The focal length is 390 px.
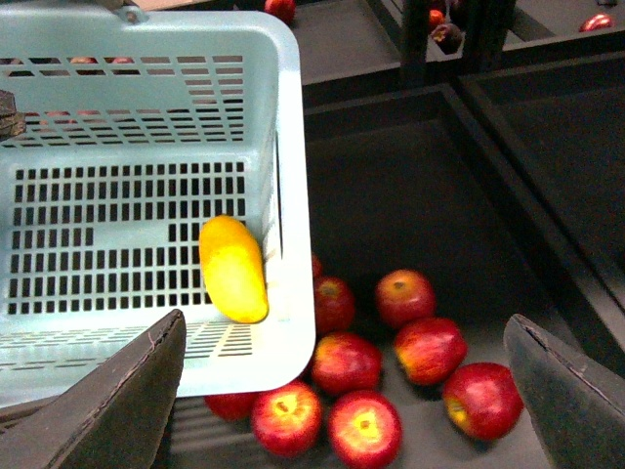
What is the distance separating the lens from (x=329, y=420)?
1.314 ft

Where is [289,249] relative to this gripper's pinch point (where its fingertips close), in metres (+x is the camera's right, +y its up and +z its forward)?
(-0.024, 0.015, 0.168)

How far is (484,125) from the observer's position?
751 mm

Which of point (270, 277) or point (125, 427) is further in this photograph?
point (270, 277)

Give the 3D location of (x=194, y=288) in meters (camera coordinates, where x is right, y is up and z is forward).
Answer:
(-0.129, -0.054, 0.424)

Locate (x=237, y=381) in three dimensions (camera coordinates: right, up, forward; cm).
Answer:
(-4.7, -9.0, 24.6)

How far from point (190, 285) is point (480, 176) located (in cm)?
53.6

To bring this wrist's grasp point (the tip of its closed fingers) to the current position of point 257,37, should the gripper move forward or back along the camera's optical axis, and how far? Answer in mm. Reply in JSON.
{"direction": "forward", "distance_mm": 210}

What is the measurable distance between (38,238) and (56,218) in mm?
29

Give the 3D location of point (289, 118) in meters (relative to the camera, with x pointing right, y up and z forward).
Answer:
(-0.017, 0.086, 0.278)

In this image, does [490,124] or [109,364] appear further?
[490,124]

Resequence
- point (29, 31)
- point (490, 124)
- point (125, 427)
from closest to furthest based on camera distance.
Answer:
point (125, 427) → point (29, 31) → point (490, 124)

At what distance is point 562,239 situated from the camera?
53.7 centimetres

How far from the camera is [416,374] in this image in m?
0.436

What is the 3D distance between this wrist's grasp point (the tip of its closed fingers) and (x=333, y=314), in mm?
358

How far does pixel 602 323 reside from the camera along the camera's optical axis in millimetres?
454

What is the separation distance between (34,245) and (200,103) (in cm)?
25.2

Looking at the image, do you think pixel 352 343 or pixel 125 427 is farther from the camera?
pixel 352 343

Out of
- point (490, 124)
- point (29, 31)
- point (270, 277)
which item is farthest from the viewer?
point (490, 124)

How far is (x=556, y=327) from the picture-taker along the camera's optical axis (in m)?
0.500

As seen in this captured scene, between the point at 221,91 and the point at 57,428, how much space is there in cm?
35.0

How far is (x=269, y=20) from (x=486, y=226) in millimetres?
485

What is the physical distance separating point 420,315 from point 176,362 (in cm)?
42.8

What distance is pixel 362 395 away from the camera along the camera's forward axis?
407 mm

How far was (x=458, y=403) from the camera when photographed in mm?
401

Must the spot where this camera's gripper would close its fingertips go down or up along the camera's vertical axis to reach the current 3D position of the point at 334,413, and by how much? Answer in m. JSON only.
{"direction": "down", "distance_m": 0.156}

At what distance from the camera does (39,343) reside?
336 mm
